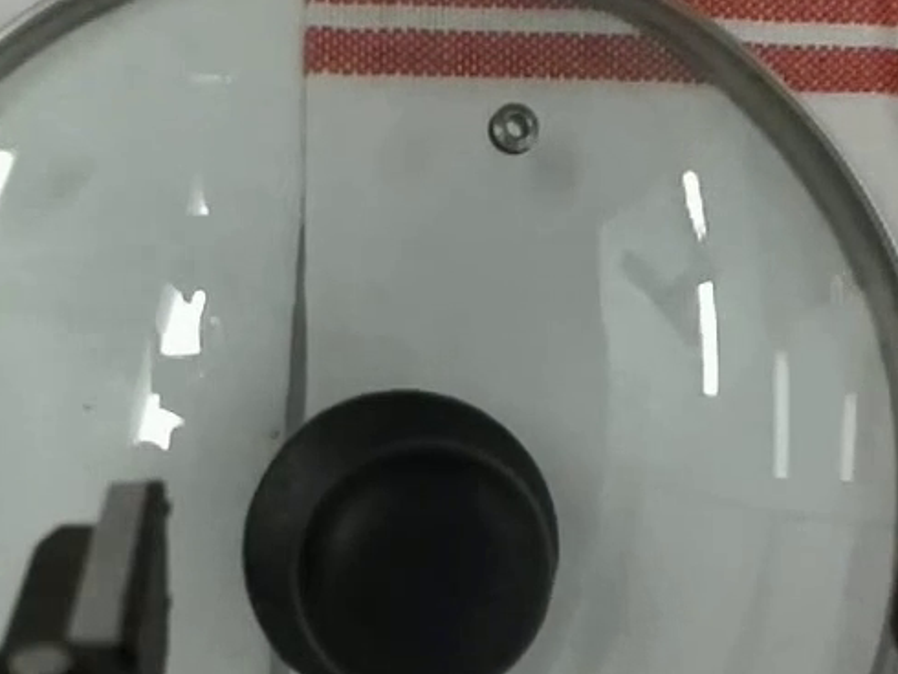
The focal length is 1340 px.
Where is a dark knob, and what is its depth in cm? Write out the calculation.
Location: (398, 539)
Endpoints: (244, 547), (556, 547)
Apparent size = 556 - 244 = 312 px
Physical size: about 5.7 cm
Depth = focal length * physical size / apparent size = 1340 * 5.7 / 312 = 24.5 cm
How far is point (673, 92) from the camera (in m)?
0.28
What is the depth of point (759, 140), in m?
0.29
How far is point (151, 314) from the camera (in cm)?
27.7
